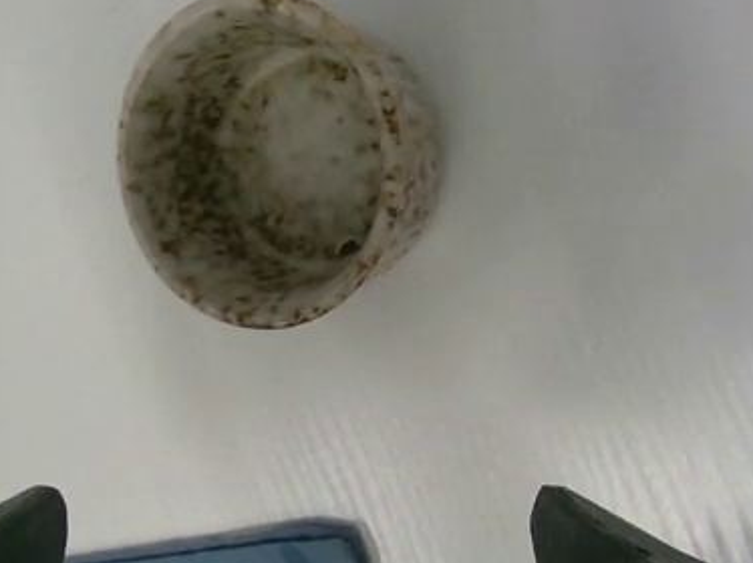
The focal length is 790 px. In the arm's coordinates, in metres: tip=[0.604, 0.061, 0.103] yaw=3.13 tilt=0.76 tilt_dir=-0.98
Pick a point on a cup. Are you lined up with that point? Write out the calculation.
Cup: pixel (276, 155)
Spot straight below the gripper: (427, 407)
Error right in the picture: about -0.040 m
Error up in the picture: about 0.065 m
Picture right, in the arm's axes = (cos(yaw), sin(yaw)) = (cos(3.13), sin(3.13)) = (-1.000, 0.012)
Picture up, in the arm's axes = (-sin(yaw), cos(yaw)) = (-0.012, -1.000)
Move = error right * picture right + error up * picture up = -0.040 * (-1.000, 0.012) + 0.065 * (-0.012, -1.000) = (0.039, -0.065) m
Target = tip + move = (0.604, 0.061) + (0.039, -0.065) = (0.643, -0.004) m
Distance to move = sqrt(0.039^2 + (-0.065)^2) = 0.076 m
Lined up (within 0.02 m)? 0.076 >= 0.02, so no
